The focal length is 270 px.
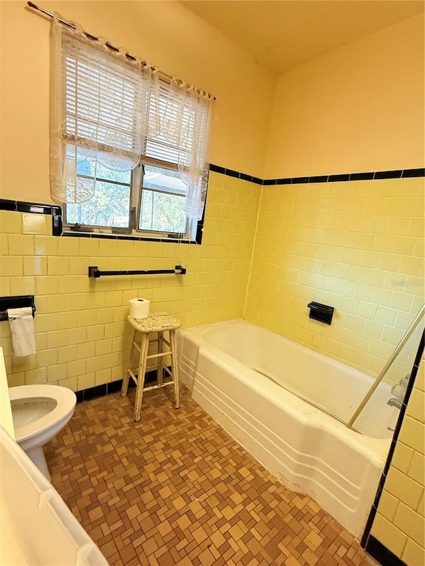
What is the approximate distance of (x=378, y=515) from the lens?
1.15 meters

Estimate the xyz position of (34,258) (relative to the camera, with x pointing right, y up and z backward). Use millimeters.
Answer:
(-1036, 143, -1571)

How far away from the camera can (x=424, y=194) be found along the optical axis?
1646mm

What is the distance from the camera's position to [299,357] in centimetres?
228

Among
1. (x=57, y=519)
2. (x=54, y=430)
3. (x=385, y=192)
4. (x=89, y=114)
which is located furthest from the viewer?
(x=385, y=192)

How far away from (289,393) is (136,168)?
5.88 feet

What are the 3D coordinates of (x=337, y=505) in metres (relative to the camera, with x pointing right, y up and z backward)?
(0.62, -1.10, -1.33)

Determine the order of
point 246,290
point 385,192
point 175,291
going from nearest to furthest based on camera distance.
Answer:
1. point 385,192
2. point 175,291
3. point 246,290

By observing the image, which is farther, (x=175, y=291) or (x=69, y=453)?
(x=175, y=291)

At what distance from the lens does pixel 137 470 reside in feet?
4.84

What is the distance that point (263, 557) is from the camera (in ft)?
3.76

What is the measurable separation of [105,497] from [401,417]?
1398mm

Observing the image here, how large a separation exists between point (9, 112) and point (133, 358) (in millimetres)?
1703

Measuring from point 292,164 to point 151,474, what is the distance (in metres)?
2.47

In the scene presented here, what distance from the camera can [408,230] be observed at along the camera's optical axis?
172cm

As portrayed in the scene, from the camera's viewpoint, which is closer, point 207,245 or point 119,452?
point 119,452

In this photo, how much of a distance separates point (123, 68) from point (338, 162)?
5.18 feet

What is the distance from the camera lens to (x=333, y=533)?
4.16ft

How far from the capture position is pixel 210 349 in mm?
2045

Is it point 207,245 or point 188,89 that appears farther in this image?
point 207,245

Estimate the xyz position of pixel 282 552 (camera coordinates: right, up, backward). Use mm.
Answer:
(304, -1169, -1168)

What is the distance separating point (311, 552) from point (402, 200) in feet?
6.44

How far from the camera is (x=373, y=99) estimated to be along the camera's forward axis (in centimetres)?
182
